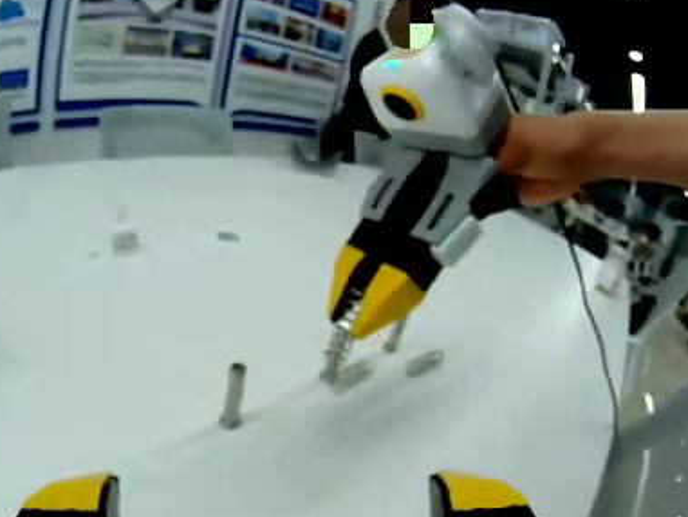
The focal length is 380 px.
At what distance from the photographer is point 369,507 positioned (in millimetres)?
226

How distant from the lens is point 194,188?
0.755 metres

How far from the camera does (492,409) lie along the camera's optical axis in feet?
1.193

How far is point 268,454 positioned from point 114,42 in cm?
213.2

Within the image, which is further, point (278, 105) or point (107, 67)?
point (278, 105)

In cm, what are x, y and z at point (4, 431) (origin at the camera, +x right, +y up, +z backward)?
(-23.4, -11.8, -16.9)

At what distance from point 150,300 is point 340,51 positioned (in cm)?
276.2

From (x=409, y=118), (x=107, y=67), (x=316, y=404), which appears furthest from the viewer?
(x=107, y=67)

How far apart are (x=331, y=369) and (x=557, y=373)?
0.353 metres

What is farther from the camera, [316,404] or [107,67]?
[107,67]

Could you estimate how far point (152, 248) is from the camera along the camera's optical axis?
18.65 inches

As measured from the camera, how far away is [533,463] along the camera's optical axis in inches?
11.86

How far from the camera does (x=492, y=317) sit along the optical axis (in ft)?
1.863

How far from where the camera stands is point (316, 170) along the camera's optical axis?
1.228m

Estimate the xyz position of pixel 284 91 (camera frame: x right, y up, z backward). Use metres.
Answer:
(-0.363, 1.158, -2.449)

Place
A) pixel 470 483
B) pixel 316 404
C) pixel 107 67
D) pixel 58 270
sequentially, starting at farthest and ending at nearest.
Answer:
pixel 107 67, pixel 58 270, pixel 316 404, pixel 470 483

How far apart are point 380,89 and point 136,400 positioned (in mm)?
275

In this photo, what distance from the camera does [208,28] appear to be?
6.098 feet

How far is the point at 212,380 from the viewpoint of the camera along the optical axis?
29.5 cm

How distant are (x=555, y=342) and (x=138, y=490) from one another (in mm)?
614

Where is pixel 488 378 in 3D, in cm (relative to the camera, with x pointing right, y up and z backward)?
(17.4, -13.4, -41.3)

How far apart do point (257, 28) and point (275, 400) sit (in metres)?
2.417

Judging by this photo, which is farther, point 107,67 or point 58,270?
point 107,67
